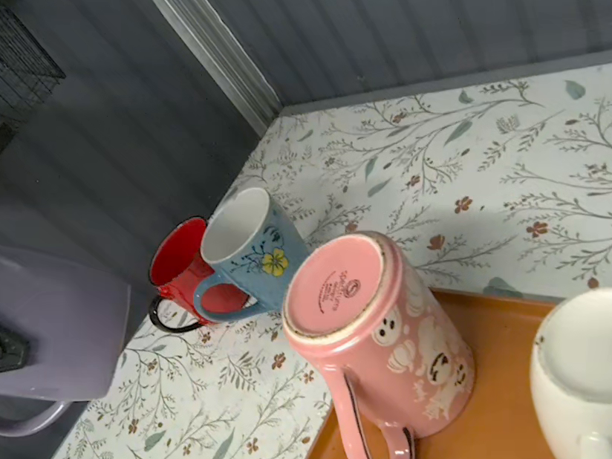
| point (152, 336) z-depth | 0.633 m |
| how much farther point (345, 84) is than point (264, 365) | 0.250 m |
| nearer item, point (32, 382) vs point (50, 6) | point (32, 382) |
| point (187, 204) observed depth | 0.789 m |
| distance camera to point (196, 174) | 0.798 m |
